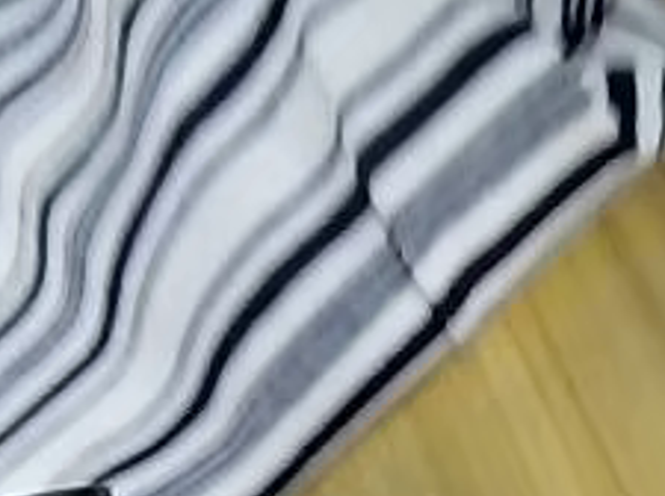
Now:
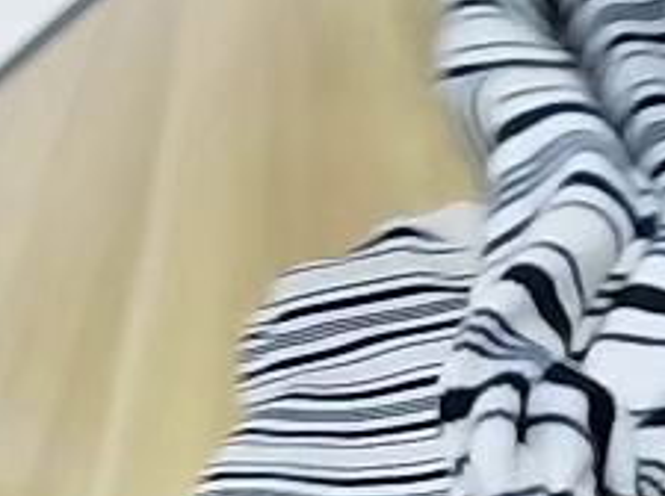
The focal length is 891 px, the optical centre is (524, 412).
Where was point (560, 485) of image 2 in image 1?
moved
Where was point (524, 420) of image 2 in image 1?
moved
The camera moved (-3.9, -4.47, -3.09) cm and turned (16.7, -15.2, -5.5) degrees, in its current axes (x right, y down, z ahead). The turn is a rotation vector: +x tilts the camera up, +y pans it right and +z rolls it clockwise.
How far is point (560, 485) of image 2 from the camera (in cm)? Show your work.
Match in image 1: it moved, so can't triangulate
Depth ≈ 8.6 cm
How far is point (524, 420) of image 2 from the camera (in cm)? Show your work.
Match in image 1: it moved, so can't triangulate
Depth ≈ 9.1 cm
